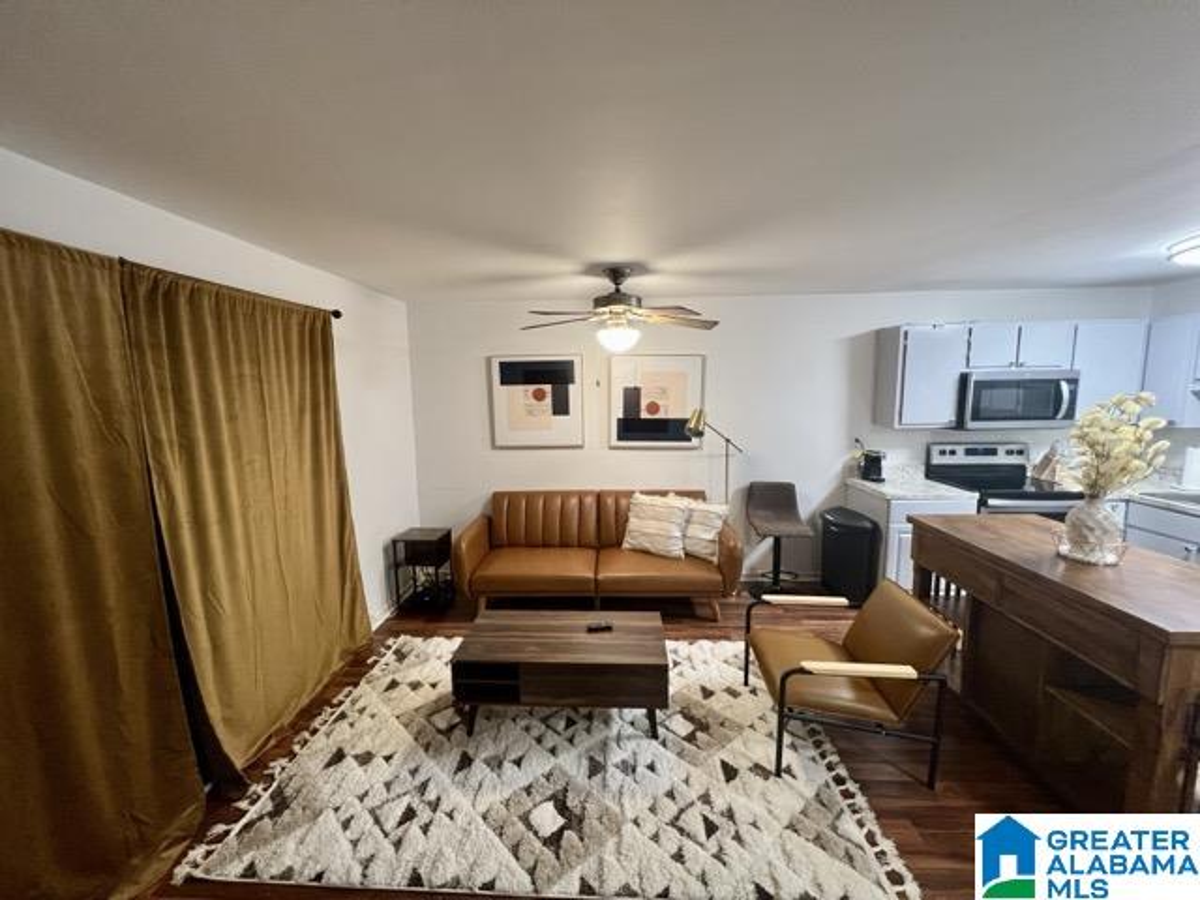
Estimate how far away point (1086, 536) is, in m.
1.80
